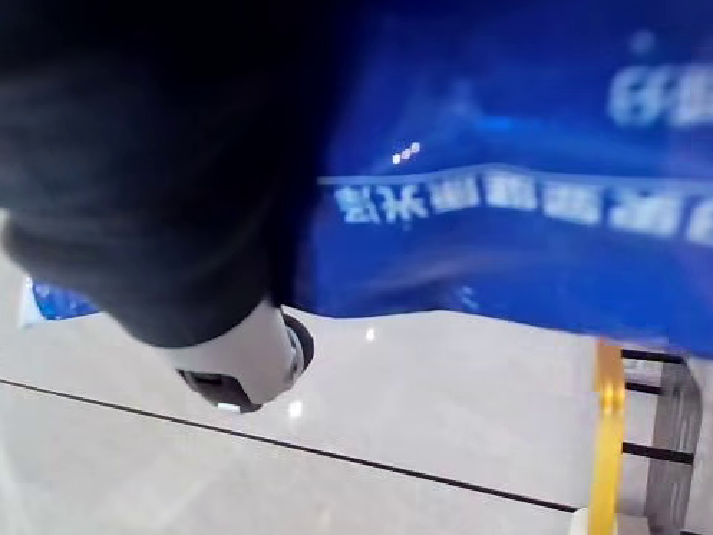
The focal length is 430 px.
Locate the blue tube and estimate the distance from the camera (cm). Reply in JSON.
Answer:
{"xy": [553, 192], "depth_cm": 6.0}

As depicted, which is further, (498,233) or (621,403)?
(621,403)

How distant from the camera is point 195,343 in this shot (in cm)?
8.0

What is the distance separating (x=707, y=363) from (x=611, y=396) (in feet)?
0.456

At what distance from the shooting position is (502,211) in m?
0.064

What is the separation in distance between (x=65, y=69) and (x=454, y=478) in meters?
0.425

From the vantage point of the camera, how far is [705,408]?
333 mm

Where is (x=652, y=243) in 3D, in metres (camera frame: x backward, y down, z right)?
(-0.059, -0.003, 0.037)

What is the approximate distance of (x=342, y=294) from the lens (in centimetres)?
8.2

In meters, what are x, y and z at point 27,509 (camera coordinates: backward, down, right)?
(-0.563, 0.352, -0.476)

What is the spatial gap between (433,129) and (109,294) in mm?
57

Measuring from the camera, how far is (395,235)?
72 mm

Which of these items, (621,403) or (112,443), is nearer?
(621,403)

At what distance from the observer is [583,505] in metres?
0.371

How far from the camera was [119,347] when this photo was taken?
1.499ft

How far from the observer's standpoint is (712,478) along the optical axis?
0.339 metres

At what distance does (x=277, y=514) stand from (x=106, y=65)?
496 mm

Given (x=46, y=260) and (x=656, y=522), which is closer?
(x=46, y=260)
